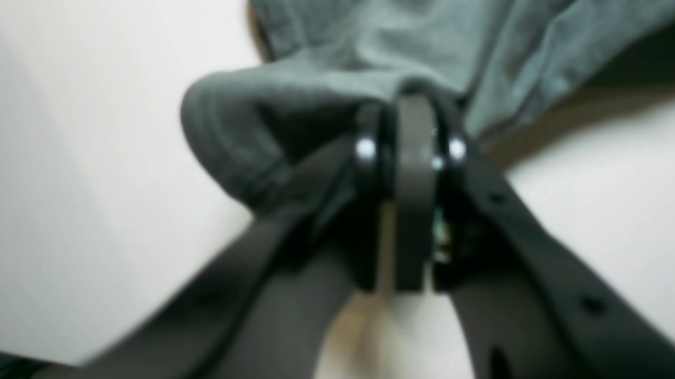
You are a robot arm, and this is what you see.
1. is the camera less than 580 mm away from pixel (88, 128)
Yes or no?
yes
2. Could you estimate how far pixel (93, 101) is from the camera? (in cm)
25.1 cm
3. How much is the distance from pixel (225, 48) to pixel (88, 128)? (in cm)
8.3 cm
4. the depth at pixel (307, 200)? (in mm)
86 mm
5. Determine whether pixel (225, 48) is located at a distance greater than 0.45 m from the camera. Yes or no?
no
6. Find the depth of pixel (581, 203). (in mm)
185 mm
